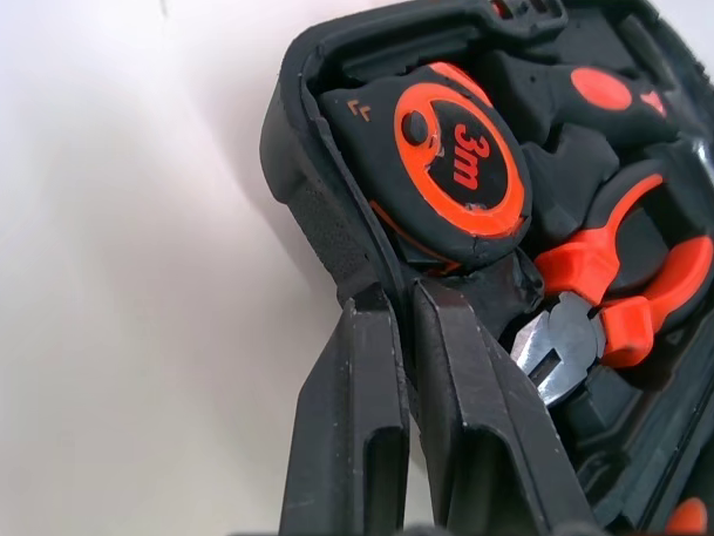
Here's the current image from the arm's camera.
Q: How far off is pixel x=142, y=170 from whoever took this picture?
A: 123 millimetres
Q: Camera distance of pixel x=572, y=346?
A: 122 millimetres
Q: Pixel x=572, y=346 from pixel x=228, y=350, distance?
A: 90 millimetres
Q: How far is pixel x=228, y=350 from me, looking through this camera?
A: 116 millimetres
